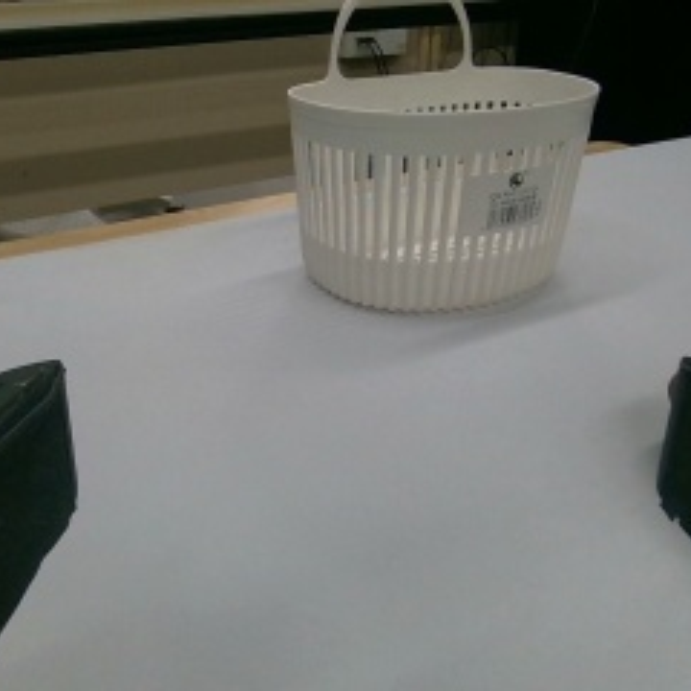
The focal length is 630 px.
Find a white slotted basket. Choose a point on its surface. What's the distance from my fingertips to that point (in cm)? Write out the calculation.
Where the fingertips would meet: pixel (351, 386), depth ≈ 11.4 cm
White slotted basket: pixel (441, 179), depth ≈ 28.1 cm
Forward = object depth − fingertip depth = 28.1 − 11.4 = 16.7 cm
Right of the fingertips ≈ 5.5 cm
Down from the fingertips ≈ -8.2 cm
Distance = √(forward² + right² + down²) = √(16.7² + 5.5² + (-8.2)²) = 19.4 cm
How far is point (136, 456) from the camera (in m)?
0.237
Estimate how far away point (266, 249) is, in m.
0.410
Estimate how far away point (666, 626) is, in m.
0.168
